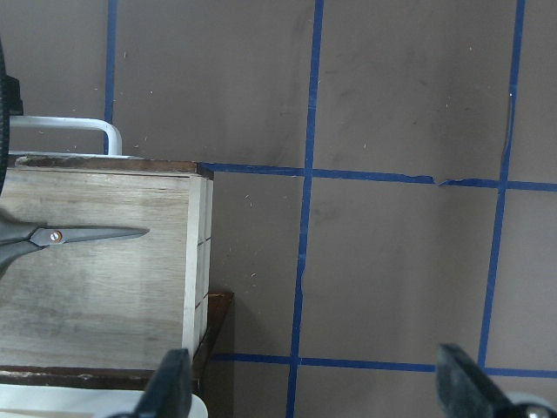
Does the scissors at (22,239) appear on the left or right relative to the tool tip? left
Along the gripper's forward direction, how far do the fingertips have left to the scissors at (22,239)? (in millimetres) 208 millimeters
